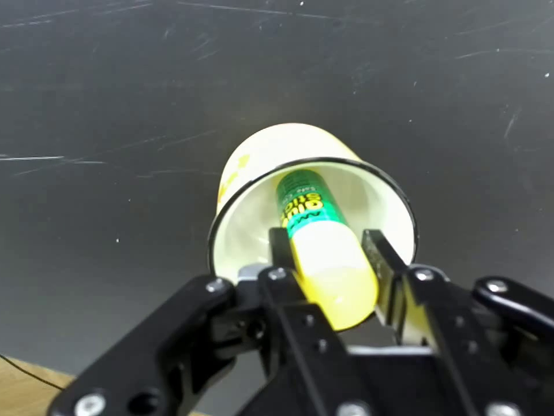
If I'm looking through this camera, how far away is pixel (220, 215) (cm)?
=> Around 18 cm.
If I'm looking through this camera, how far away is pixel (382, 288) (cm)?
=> It's 15 cm away.
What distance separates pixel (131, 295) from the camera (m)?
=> I'd say 0.29 m.
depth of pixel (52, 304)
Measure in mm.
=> Around 289 mm.
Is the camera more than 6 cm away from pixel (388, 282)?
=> yep
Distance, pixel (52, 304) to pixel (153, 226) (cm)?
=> My estimate is 10 cm.
